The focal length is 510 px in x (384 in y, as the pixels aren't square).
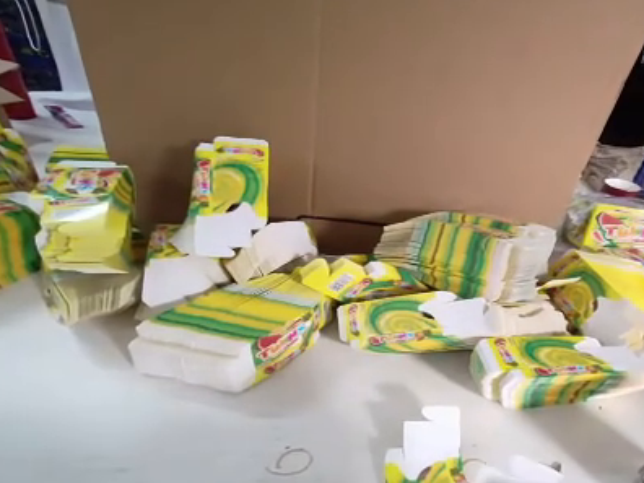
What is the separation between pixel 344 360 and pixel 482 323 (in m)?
0.173

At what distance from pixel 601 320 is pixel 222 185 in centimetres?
46.8

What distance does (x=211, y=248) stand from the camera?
22.63 inches

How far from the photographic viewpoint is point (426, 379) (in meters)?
0.539

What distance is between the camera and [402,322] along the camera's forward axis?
0.529 metres

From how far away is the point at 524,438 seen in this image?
0.459m

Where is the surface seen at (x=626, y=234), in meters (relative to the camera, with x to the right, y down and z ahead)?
(0.470, -0.020, 0.717)

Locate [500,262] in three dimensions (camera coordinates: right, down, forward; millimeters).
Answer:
(186, 27, 505)

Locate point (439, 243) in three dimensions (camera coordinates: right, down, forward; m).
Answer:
(0.129, 0.003, 0.548)

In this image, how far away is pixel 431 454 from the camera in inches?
16.72

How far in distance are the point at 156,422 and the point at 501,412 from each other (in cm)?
34.3

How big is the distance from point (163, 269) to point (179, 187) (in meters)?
0.170

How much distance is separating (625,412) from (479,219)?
35.0 centimetres

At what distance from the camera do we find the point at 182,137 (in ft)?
2.345

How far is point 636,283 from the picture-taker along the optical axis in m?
0.564

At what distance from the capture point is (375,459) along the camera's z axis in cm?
43.5

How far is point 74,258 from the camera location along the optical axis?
55.1 cm
